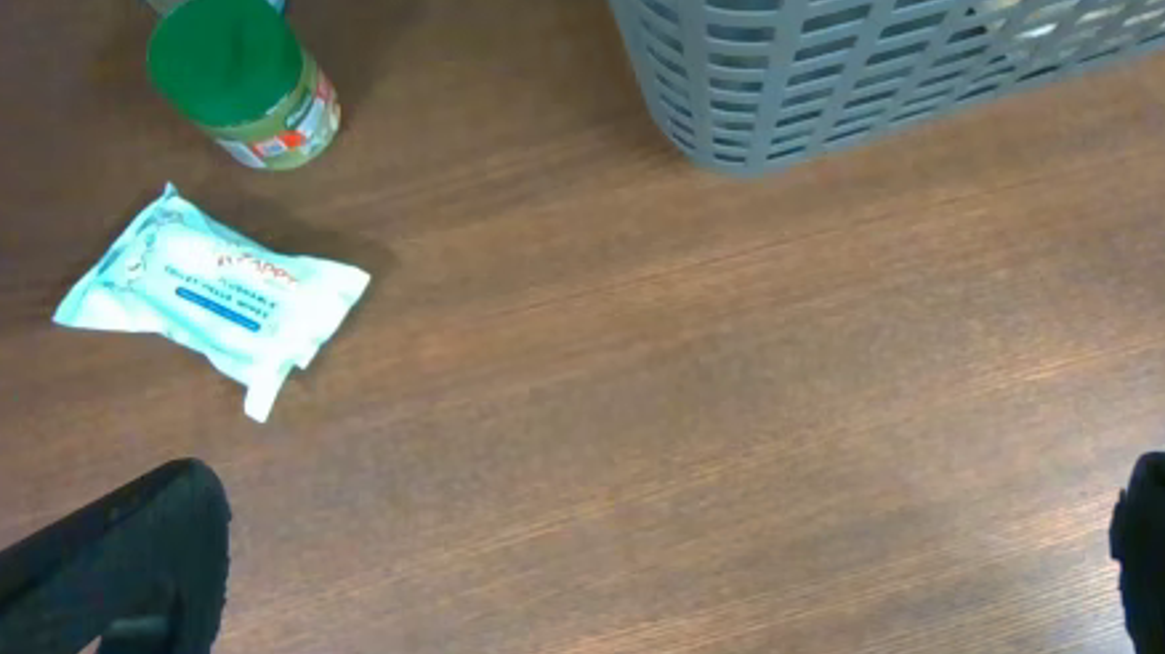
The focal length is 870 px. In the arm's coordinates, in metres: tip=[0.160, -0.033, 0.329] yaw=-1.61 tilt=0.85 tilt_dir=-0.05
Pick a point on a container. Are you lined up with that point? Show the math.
Container: at (235, 75)
Where the gripper would land, going straight down: (688, 548)
Offset right in the picture ≈ -0.220 m
Offset up in the picture ≈ 0.209 m
Picture right, in the arm's axes = (cos(yaw), sin(yaw)) = (cos(-1.61), sin(-1.61)) = (-0.039, -0.999)
Picture up, in the arm's axes = (-sin(yaw), cos(yaw)) = (0.999, -0.039)
Move = offset right * picture right + offset up * picture up = -0.220 * (-0.039, -0.999) + 0.209 * (0.999, -0.039) = (0.217, 0.212) m
Target = tip + move = (0.160, -0.033) + (0.217, 0.212) = (0.377, 0.179) m
Length of the move = sqrt(0.217^2 + 0.212^2) = 0.303 m
Lined up (within 0.02 m)? 0.303 >= 0.02, so no
